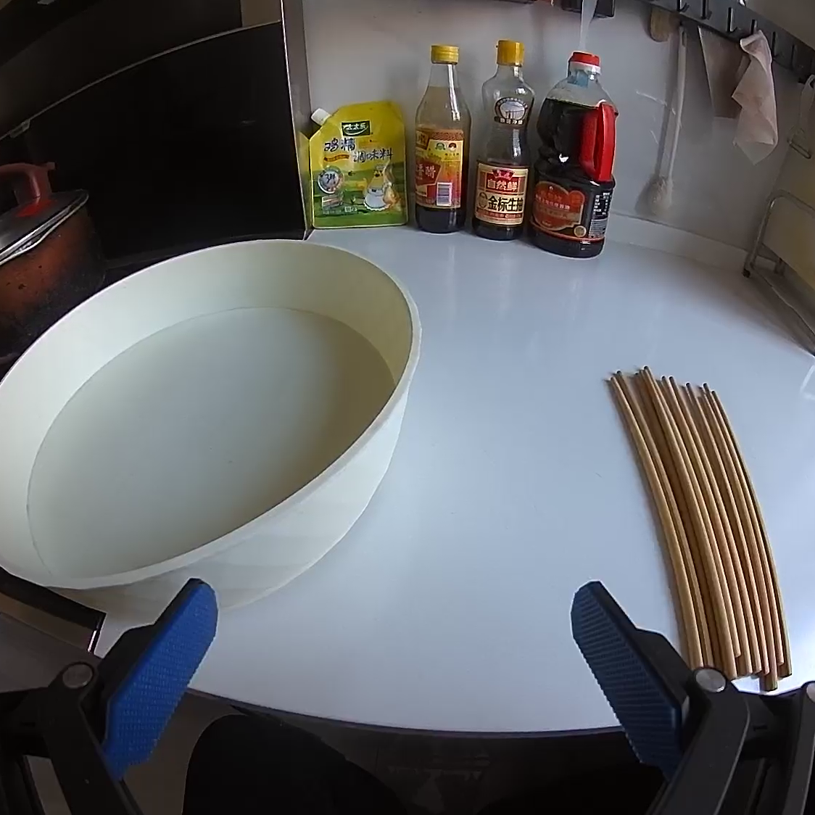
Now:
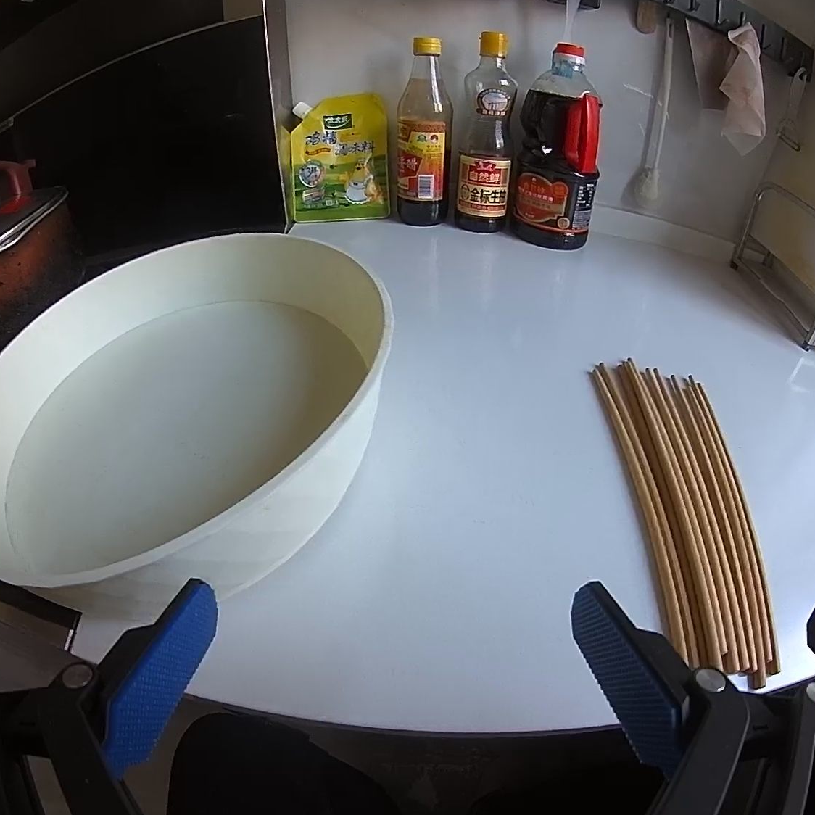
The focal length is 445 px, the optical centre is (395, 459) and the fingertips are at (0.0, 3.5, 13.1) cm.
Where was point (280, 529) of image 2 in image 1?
[310, 534]
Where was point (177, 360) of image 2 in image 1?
[201, 366]
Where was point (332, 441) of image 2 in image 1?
[364, 449]
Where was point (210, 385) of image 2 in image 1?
[236, 391]
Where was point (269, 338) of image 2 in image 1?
[294, 345]
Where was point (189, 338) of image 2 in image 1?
[213, 343]
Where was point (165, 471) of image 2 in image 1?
[192, 475]
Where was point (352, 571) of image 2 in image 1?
[373, 575]
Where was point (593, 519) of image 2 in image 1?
[611, 526]
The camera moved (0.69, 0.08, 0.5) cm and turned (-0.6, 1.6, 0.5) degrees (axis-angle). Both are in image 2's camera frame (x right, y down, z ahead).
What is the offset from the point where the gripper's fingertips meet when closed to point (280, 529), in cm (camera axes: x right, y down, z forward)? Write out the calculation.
Same point in image 1: (310, 534)
Lens distortion: too large to triangulate
Depth by eye ~ 17.3 cm
Right of the camera ~ -4.6 cm
Down from the camera ~ 2.8 cm
From the fingertips = (right, down, depth) - fingertips = (-4.6, 2.8, 17.3) - (0.0, 3.5, 13.1) = (-4.6, -0.7, 4.2) cm
Would closing now pinch that exact spot? no
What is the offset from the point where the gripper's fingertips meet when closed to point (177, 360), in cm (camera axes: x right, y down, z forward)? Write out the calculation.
Same point in image 1: (201, 366)
Lens distortion: too large to triangulate
Depth by eye ~ 28.8 cm
Right of the camera ~ -15.7 cm
Down from the camera ~ -7.1 cm
From the fingertips = (right, down, depth) - fingertips = (-15.7, -7.1, 28.8) - (0.0, 3.5, 13.1) = (-15.7, -10.6, 15.7) cm
Would closing now pinch that exact spot? no
